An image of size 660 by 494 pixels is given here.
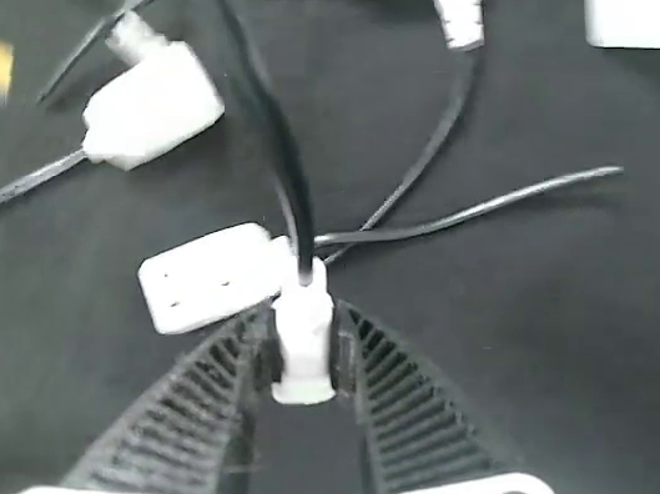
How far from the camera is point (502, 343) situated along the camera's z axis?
21.6 cm

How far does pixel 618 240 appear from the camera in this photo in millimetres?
217

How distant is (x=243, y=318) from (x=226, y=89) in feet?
0.501

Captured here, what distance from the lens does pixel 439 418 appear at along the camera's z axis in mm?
94

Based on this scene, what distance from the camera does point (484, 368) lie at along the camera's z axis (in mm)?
215

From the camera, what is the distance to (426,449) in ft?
0.291

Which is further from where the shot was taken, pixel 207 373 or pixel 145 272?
pixel 145 272

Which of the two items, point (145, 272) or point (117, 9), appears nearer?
point (145, 272)

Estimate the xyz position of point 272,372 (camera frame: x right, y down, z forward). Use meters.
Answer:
(-0.013, 0.028, 0.128)

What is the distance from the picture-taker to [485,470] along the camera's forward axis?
0.085 metres

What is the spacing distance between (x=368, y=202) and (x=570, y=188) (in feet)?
0.262

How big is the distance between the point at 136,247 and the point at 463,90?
153mm

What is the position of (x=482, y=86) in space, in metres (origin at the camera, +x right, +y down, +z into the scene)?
(0.063, -0.067, 0.236)

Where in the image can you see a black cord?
(303, 343)

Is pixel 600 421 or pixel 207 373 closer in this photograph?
pixel 207 373

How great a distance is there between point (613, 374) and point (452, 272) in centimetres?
6.9

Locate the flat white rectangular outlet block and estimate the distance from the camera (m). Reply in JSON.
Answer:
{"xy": [203, 278], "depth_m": 0.217}

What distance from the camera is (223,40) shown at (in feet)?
0.232

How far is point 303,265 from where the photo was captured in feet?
0.381
